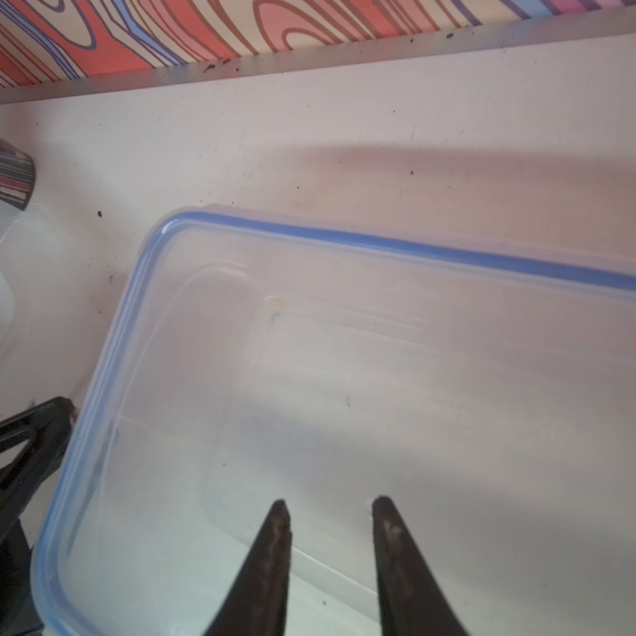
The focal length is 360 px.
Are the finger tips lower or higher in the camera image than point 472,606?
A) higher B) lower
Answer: A) higher
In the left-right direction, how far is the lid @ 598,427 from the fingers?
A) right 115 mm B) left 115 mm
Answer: A) right 115 mm
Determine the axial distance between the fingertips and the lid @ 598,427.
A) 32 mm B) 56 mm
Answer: B) 56 mm
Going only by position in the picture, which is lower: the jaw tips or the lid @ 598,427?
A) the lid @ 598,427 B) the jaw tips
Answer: B) the jaw tips
